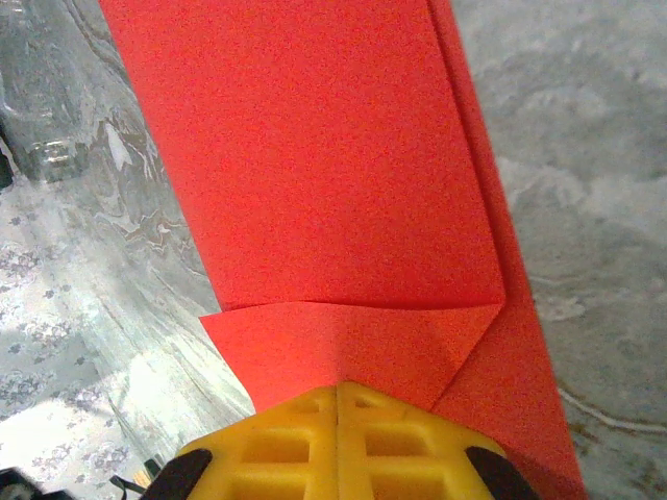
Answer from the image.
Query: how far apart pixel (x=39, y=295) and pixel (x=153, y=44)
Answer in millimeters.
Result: Straight line: 648 millimeters.
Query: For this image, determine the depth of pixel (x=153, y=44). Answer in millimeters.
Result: Approximately 100 millimeters.
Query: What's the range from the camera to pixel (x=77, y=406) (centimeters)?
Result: The camera is 62.8 centimeters from pixel (x=77, y=406).
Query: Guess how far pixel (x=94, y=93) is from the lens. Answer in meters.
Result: Pixel (x=94, y=93) sits about 0.150 meters away.
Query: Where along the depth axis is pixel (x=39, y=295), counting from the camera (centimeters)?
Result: Roughly 59.9 centimeters from the viewpoint.
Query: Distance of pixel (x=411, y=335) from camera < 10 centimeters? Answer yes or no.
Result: yes
